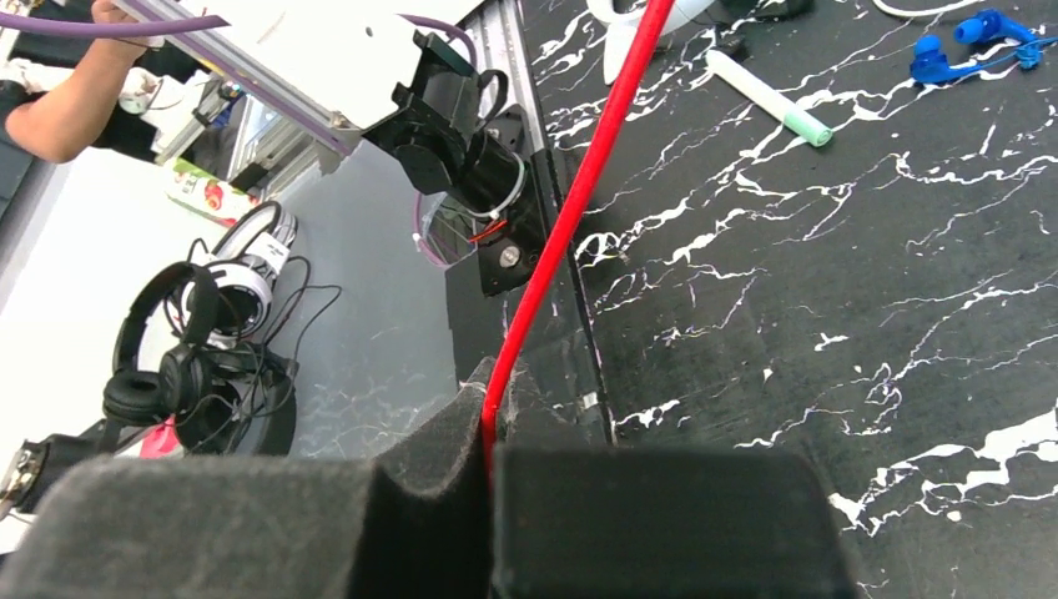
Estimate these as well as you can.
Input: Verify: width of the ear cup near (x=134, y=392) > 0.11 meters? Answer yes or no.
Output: no
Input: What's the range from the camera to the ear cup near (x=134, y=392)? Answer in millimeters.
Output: The distance between the lens and the ear cup near (x=134, y=392) is 576 millimeters.
